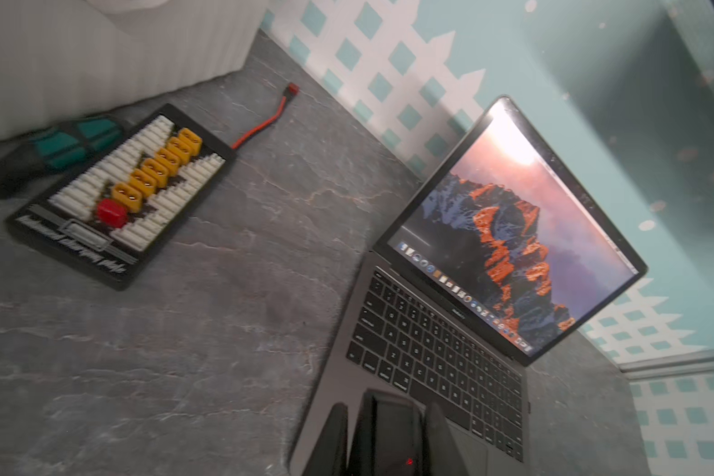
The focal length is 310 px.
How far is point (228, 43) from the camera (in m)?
0.277
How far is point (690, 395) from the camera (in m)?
0.652
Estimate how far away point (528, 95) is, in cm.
41.6
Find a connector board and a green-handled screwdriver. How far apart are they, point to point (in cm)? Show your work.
Connector board: pixel (103, 220), depth ≈ 20.4 cm
Green-handled screwdriver: pixel (69, 142), depth ≈ 20.4 cm
Difference in the image plane ≈ 5.4 cm
Depth difference = 20.4 - 20.4 = 0.0 cm
Straight-line distance = √(difference in the image plane² + depth difference²) = √(5.4² + 0.0²) = 5.4 cm
